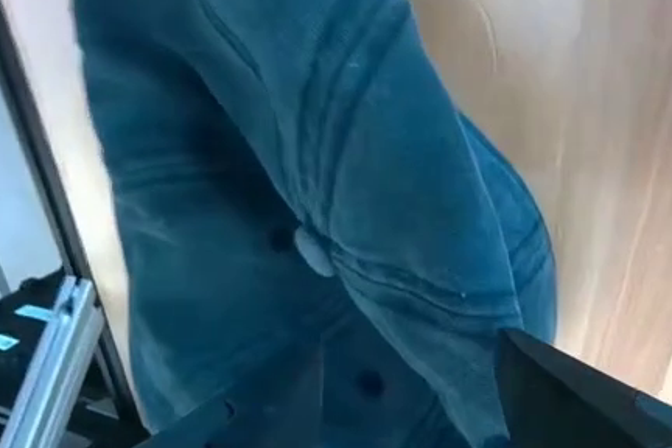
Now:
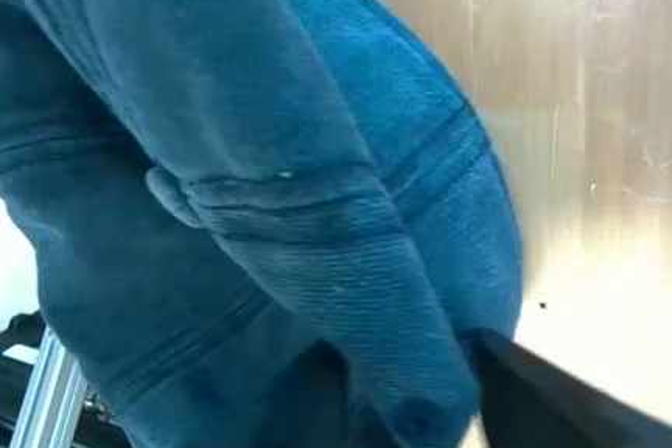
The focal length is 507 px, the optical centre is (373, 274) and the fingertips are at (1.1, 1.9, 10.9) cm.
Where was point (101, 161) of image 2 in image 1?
[212, 187]
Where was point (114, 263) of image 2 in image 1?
[212, 271]
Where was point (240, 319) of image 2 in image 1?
[313, 332]
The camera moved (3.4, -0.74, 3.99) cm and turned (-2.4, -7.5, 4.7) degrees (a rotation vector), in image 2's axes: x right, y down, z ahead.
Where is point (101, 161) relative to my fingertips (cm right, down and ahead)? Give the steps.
Same point in image 1: (212, 187)
Lens distortion: small
With the camera's turn undone = (212, 187) rotated by (2.4, 7.5, -4.7) degrees = (274, 179)
Shift in x = 274 − 101 = 173 px
Pixels from centre = 274 − 373 = -99 px
Depth = (focal length × move right − pixels from centre × move ahead) / shift = (507 × 3.4 − (-99) × 3.99) / 173 = (1723.8 − (-395.01)) / 173 = 2118.81 / 173 = 12.2 cm
Right of the camera = (x − centre x) × depth / focal length = (101 − 373) × 12.2 / 507 = -6.5 cm
Down from the camera = (y − centre y) × depth / focal length = (161 − 274) × 12.2 / 507 = -2.7 cm
From the fingertips = (right, down, depth) − fingertips = (-6.5, -2.7, 12.2) − (1.1, 1.9, 10.9) = (-7.6, -4.6, 1.3) cm
Would the fingertips close on that exact spot? no
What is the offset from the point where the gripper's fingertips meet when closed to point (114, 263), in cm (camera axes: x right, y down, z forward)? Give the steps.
Same point in image 1: (212, 271)
Lens distortion: small
With the camera's turn undone = (212, 271) rotated by (2.4, 7.5, -4.7) degrees = (282, 260)
Shift in x = 282 − 114 = 168 px
Pixels from centre = 282 − 373 = -91 px
Depth = (focal length × move right − pixels from centre × move ahead) / shift = (507 × 3.4 − (-91) × 3.99) / 168 = (1723.8 − (-363.09)) / 168 = 2086.89 / 168 = 12.4 cm
Right of the camera = (x − centre x) × depth / focal length = (114 − 373) × 12.4 / 507 = -6.3 cm
Down from the camera = (y − centre y) × depth / focal length = (263 − 274) × 12.4 / 507 = -0.3 cm
From the fingertips = (right, down, depth) − fingertips = (-6.3, -0.3, 12.4) − (1.1, 1.9, 10.9) = (-7.4, -2.2, 1.5) cm
Would the fingertips close on that exact spot? no
